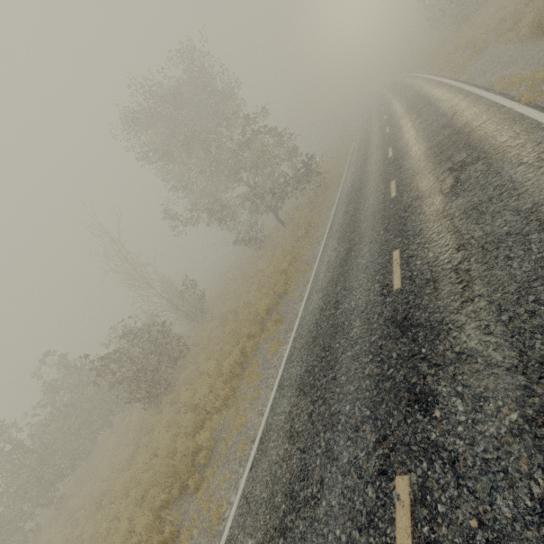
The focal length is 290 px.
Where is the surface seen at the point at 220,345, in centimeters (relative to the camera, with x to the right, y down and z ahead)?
(-256, 369, 1429)

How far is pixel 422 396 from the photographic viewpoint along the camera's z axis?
3.85 meters

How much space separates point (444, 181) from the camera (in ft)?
25.2

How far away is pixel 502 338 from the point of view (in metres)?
3.58

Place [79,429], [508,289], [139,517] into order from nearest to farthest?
1. [508,289]
2. [139,517]
3. [79,429]

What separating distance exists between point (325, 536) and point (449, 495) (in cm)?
168

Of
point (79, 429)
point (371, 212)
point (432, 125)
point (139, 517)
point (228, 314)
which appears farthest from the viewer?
point (79, 429)

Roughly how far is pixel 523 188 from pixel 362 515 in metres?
5.90

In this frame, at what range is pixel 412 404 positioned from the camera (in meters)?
3.88

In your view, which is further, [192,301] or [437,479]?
[192,301]

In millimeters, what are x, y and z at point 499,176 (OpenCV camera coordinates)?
(4736, -1979, 6024)

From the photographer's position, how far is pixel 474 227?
5.46m

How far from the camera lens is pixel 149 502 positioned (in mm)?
7830

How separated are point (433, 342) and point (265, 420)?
4158 mm

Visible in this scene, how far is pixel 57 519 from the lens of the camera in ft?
49.3

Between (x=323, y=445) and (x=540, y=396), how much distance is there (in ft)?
9.75

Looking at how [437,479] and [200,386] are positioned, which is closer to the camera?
[437,479]

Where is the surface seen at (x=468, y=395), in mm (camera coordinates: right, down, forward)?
(2339, 1466, 3405)

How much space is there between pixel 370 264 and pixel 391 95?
30.0 meters

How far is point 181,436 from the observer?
9.97m

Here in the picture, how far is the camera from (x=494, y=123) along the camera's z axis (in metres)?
7.96

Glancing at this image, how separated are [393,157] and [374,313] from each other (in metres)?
9.85

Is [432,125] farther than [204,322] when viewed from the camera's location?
No
